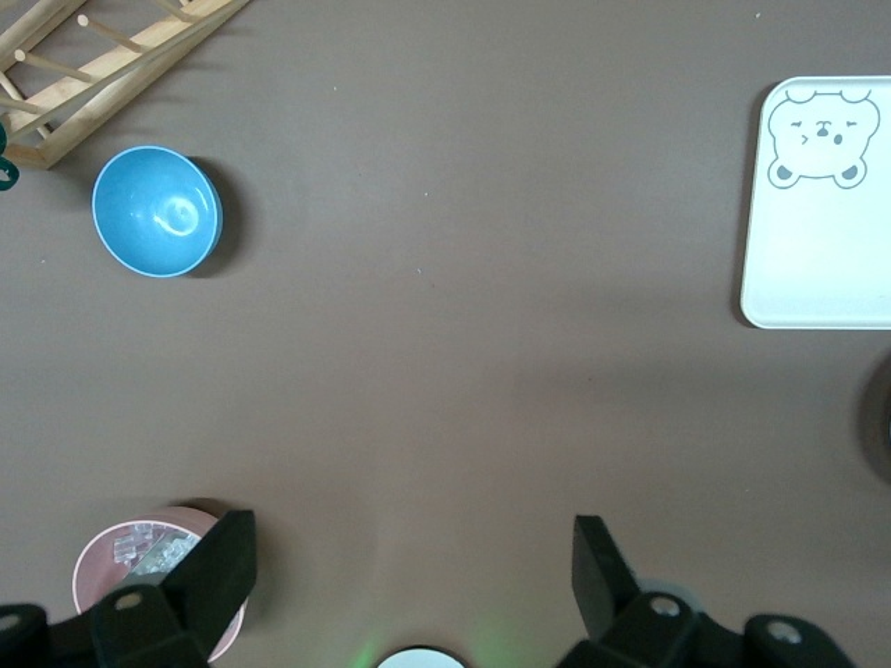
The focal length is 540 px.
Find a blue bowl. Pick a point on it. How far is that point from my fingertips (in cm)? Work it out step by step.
Where the fingertips would meet: pixel (416, 544), depth: about 16.4 cm
Blue bowl: pixel (156, 202), depth: about 60.0 cm
Ahead = object depth - fingertip depth = 60.0 - 16.4 = 43.6 cm
Right of the fingertips: about -31.8 cm
Down from the fingertips: about -21.6 cm
Total distance = sqrt(ahead^2 + right^2 + down^2) = sqrt(43.6^2 + (-31.8)^2 + (-21.6)^2) = 58.1 cm
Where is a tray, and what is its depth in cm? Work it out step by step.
Pixel: (817, 247)
Edge pixels: (815, 78), (815, 327)
Apparent size = 327 - 78 = 249 px
Real size: about 27.0 cm
Distance = focal length * real size / apparent size = 540 * 27.0 / 249 = 58.6 cm
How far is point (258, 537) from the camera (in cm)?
69.7
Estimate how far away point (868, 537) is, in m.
0.672
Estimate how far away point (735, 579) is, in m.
0.688
